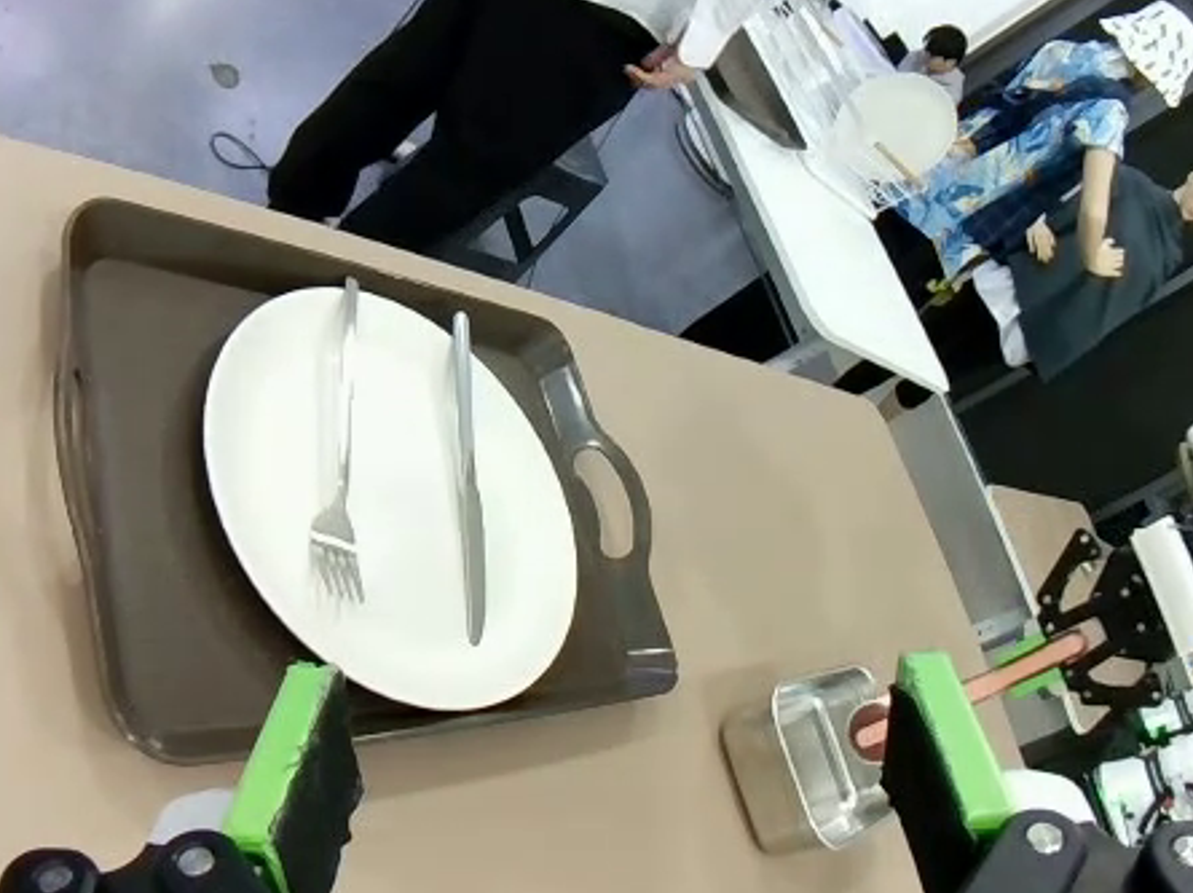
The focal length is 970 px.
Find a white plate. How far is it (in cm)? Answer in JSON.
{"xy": [398, 642], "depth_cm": 48.4}
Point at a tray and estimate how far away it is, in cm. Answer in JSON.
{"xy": [159, 285], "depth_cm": 48.3}
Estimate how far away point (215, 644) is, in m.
0.41
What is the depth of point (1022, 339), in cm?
287.1
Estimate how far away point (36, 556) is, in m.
0.37
